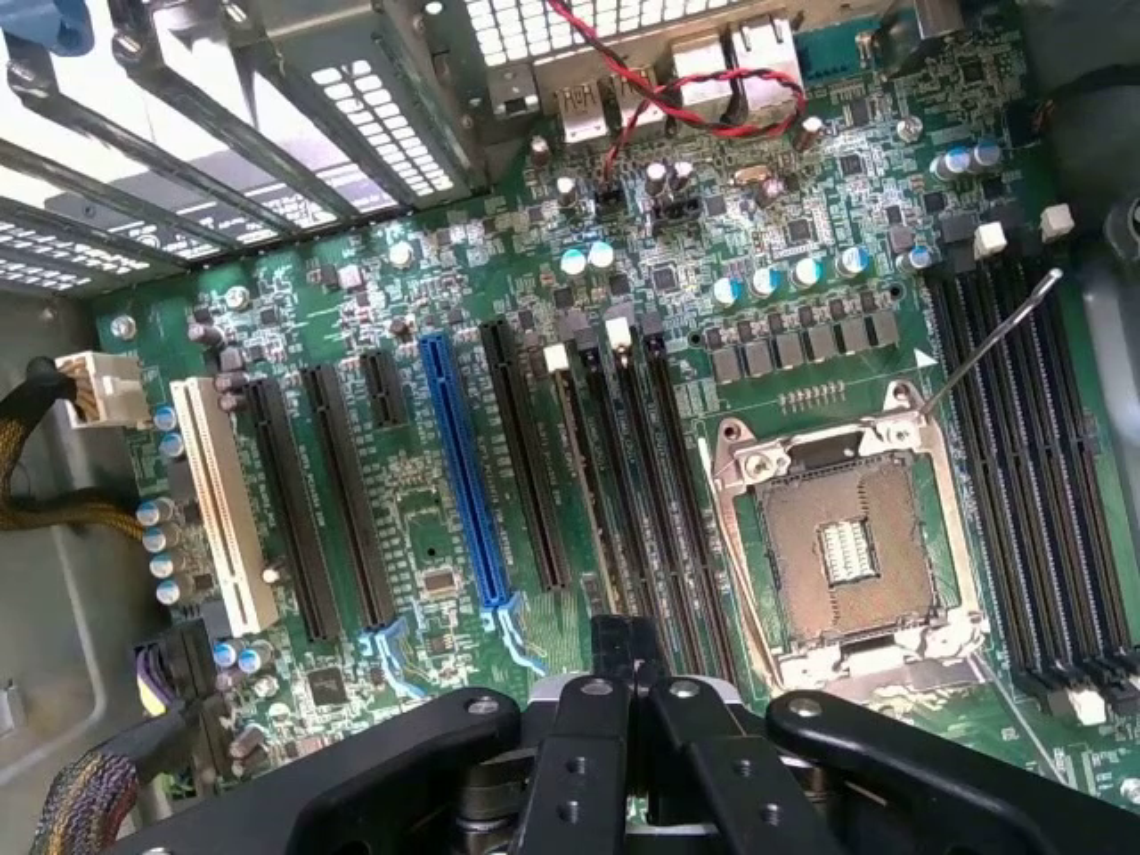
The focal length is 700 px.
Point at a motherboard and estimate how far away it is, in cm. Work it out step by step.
Pixel: (456, 431)
Edges: (157, 583), (1097, 392)
Size in the image = sqrt((1097 - 157)^2 + (583 - 392)^2) = 959 px
Actual size ≈ 31.7 cm
Depth = focal length * actual size / size in the image = 700 * 31.7 / 959 = 23.1 cm
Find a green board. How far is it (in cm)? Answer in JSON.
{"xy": [488, 250], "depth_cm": 23.4}
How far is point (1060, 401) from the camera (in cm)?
22.1
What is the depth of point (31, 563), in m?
0.203
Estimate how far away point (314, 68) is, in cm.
13.6
